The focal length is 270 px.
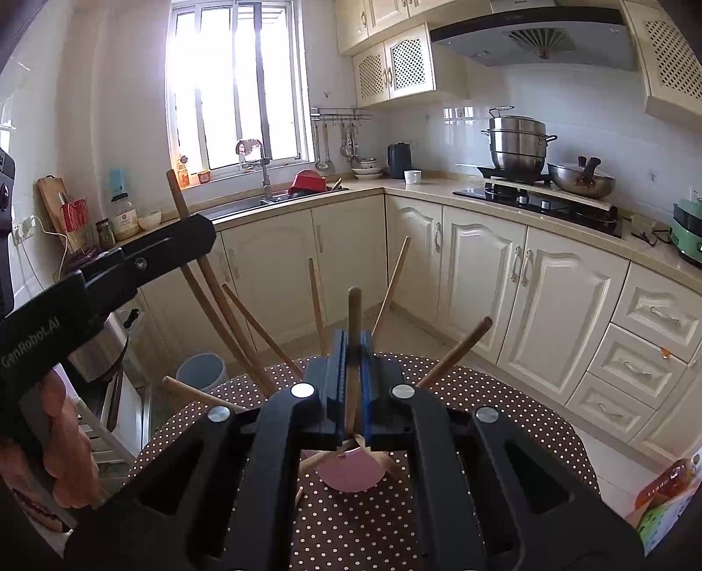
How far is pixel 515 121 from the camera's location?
0.848 metres

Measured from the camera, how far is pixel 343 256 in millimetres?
1403

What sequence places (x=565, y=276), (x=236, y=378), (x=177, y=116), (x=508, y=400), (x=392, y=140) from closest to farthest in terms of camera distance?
(x=508, y=400) < (x=236, y=378) < (x=565, y=276) < (x=177, y=116) < (x=392, y=140)

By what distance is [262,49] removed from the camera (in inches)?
52.03

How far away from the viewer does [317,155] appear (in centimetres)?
172.2

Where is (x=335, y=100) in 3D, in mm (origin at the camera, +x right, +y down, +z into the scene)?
(-123, -1209, 1634)

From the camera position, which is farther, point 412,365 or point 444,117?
point 444,117

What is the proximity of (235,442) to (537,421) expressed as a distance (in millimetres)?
348

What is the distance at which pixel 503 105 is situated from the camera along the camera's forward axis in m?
1.126

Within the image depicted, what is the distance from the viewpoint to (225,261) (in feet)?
3.529

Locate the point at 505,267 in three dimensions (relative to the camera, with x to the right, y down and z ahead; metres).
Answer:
(0.586, -0.018, 0.924)

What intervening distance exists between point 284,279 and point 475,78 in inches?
62.45

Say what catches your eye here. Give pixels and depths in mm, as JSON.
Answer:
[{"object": "red bowl", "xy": [309, 181], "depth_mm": 1394}, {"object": "tabletop", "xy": [505, 395], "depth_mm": 294}]

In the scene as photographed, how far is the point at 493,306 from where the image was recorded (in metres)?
1.022

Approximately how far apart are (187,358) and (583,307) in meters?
1.665

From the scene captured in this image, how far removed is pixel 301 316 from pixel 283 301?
5.60 inches

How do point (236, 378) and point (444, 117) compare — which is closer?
point (236, 378)

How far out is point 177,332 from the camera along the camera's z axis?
1037 mm
